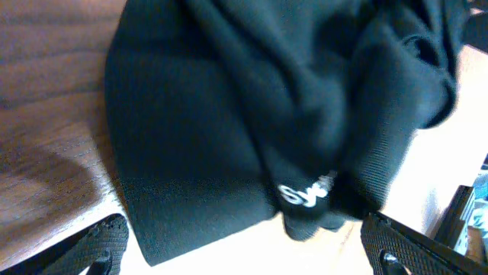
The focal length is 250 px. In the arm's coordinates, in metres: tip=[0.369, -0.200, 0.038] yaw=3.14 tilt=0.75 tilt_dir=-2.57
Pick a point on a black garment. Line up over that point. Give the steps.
Black garment: pixel (206, 60)
Going straight down, the gripper lands at: (201, 202)
Gap right in the picture: about 0.005 m
Gap up in the picture: about 0.069 m
Picture right, in the arm's axes = (cos(yaw), sin(yaw)) = (cos(3.14), sin(3.14)) = (-1.000, 0.002)
Picture up, in the arm's axes = (-sin(yaw), cos(yaw)) = (-0.002, -1.000)
Move = gap right * picture right + gap up * picture up = 0.005 * (-1.000, 0.002) + 0.069 * (-0.002, -1.000) = (-0.005, -0.069) m
Goal = tip + move = (0.369, -0.200) + (-0.005, -0.069) = (0.364, -0.269) m
Distance to move = sqrt((-0.005)^2 + (-0.069)^2) = 0.069 m
Already lined up (within 0.02 m)? 0.069 >= 0.02, so no
